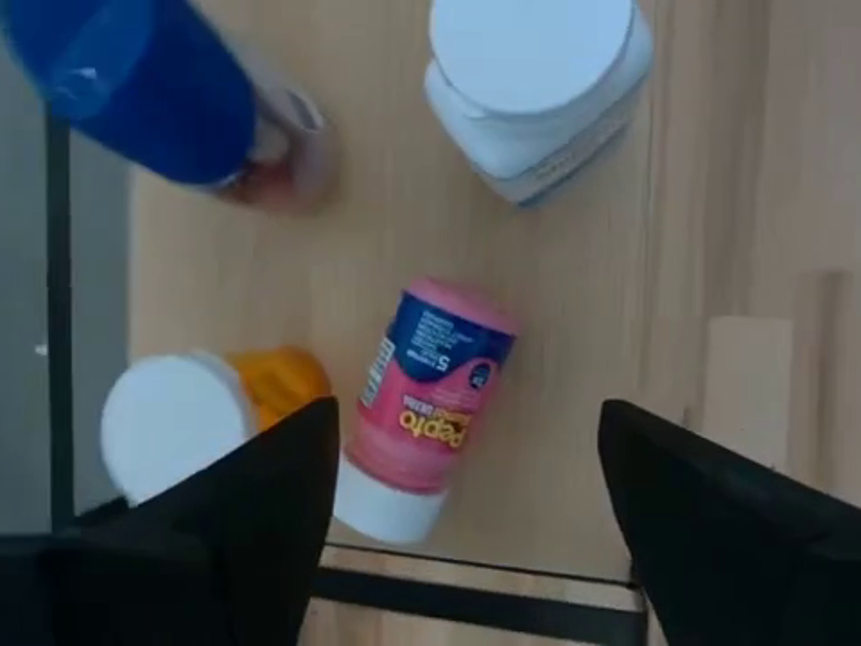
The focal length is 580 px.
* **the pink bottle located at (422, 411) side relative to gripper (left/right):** left
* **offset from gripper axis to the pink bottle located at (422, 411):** left 1.2 cm, down 2.4 cm
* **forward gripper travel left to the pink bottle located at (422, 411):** 5.2 cm
